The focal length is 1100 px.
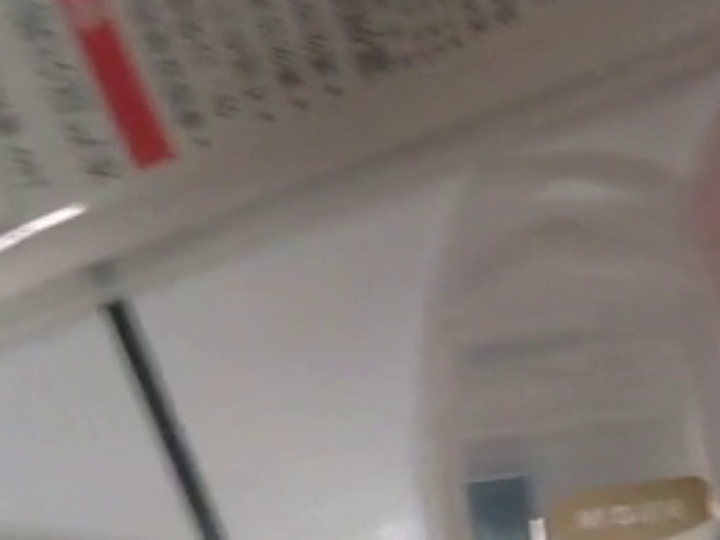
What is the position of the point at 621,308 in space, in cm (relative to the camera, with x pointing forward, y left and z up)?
(15.9, -3.8, -0.6)

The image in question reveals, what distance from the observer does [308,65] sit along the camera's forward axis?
15.6 centimetres

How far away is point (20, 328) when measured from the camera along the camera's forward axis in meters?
0.17

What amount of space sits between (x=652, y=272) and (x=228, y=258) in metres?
0.06

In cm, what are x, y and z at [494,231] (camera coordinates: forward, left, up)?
(15.9, -2.0, 0.5)

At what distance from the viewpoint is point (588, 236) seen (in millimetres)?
158

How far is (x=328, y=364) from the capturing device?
0.537 feet

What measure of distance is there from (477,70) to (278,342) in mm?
49

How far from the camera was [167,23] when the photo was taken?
0.16 m

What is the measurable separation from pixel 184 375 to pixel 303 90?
4.6cm

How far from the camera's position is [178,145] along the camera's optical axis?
159mm

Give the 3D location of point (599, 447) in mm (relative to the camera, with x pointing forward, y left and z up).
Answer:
(163, -36, -27)

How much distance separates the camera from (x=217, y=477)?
0.551 feet

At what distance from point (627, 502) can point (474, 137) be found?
0.06 metres

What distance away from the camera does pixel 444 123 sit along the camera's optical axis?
0.15 m

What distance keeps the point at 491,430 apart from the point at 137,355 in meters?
0.06

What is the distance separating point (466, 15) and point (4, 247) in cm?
7.6

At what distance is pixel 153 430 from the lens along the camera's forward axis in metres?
0.17
